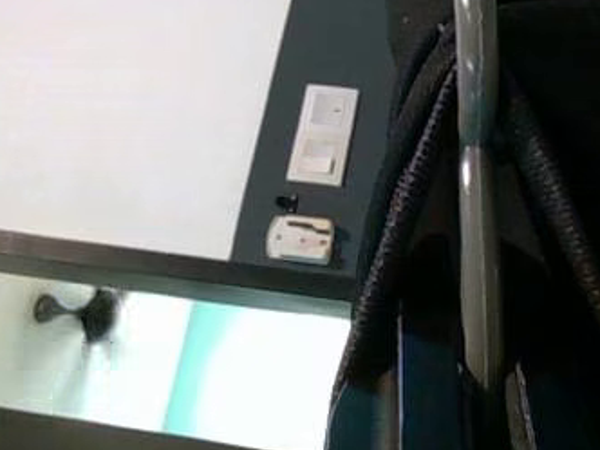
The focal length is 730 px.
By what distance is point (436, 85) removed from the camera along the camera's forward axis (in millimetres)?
91

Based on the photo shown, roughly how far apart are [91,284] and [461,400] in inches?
42.28

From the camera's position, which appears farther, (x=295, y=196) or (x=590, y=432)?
(x=295, y=196)

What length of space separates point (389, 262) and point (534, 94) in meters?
0.036

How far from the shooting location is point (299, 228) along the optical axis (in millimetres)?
991

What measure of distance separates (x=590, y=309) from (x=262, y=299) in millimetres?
933

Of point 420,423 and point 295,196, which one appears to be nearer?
point 420,423

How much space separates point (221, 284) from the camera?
39.51 inches

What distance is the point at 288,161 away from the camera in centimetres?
102.3

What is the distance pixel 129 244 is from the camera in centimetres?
104.9

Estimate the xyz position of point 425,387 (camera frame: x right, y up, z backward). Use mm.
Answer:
(12, -16, -71)

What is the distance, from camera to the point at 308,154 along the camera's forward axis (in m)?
1.017

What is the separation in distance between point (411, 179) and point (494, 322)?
0.019 metres

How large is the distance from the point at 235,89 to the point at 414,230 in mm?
1016

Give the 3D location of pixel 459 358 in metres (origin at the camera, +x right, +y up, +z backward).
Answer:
(0.016, -0.013, -0.074)

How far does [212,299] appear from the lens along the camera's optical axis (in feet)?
3.454

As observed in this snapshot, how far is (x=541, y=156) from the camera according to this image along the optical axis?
0.272 ft

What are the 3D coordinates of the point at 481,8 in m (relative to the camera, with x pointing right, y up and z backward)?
(0.023, 0.027, -0.089)

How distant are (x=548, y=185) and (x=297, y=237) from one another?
907 mm

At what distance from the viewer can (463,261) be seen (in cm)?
7.8
